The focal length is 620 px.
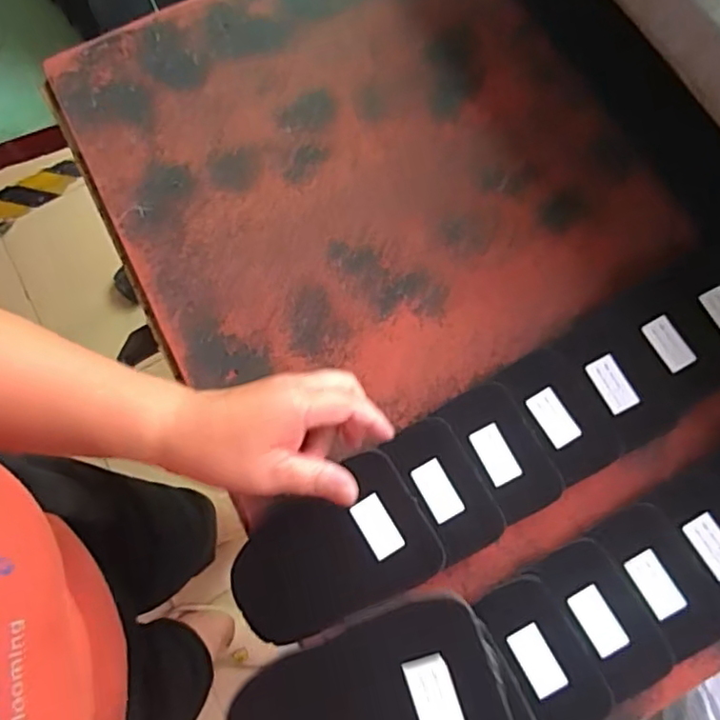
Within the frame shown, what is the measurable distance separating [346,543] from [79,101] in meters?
0.462

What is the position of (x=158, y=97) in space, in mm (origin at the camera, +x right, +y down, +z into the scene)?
(-184, -240, 569)

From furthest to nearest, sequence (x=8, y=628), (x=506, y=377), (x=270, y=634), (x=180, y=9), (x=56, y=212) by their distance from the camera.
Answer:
(x=56, y=212), (x=180, y=9), (x=506, y=377), (x=270, y=634), (x=8, y=628)

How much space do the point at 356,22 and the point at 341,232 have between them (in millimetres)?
229

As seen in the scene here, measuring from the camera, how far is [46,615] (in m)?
0.276

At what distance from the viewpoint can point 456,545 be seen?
43.3 centimetres

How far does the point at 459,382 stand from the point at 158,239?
282 mm

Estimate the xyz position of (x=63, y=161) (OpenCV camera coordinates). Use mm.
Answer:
(-716, -479, 1500)

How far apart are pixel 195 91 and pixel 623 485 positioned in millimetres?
496

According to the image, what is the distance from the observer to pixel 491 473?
0.449 metres

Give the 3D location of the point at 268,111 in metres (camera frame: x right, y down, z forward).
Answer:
(-0.084, -0.227, 0.569)

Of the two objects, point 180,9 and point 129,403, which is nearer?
point 129,403

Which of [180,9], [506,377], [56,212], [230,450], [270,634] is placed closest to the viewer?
[230,450]

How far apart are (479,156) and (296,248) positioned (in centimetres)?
18.1

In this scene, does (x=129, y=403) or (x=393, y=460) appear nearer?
(x=129, y=403)

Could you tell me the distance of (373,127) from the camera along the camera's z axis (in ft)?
1.840

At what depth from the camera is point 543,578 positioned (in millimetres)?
425

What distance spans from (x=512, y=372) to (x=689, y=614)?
0.651 ft

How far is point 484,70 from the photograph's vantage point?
1.858ft

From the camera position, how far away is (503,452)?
17.86 inches

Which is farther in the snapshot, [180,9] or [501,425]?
[180,9]

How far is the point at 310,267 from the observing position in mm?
517

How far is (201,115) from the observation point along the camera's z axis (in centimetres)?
56.5
